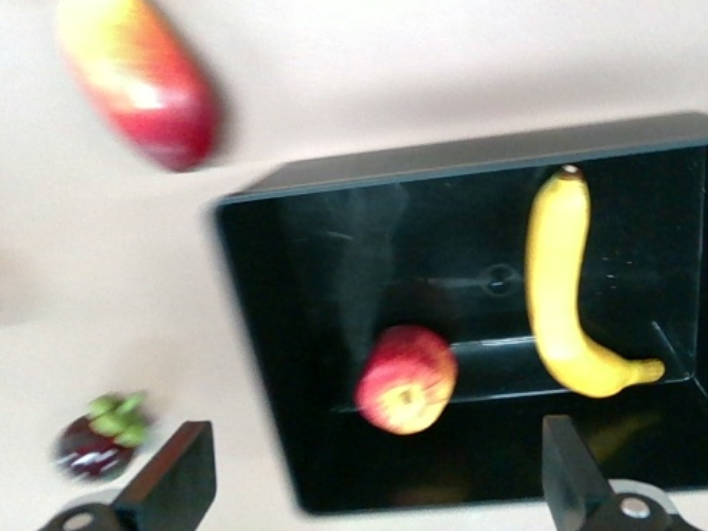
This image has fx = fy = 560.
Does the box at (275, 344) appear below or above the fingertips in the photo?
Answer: Above
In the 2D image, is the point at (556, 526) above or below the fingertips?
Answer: Below
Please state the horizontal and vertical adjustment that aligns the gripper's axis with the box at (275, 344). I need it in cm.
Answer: Left: 8.7 cm / down: 4.1 cm
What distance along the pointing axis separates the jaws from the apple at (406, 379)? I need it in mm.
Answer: Approx. 224 mm
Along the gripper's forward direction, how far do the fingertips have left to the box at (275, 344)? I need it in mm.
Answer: Approx. 213 mm
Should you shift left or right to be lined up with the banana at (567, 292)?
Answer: Right
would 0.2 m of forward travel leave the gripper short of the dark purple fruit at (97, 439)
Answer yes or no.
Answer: Yes
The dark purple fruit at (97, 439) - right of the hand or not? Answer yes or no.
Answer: No
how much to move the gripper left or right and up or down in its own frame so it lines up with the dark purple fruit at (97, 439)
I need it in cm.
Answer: Left: 24.5 cm / down: 13.6 cm
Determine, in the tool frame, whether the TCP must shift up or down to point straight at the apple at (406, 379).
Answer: Down
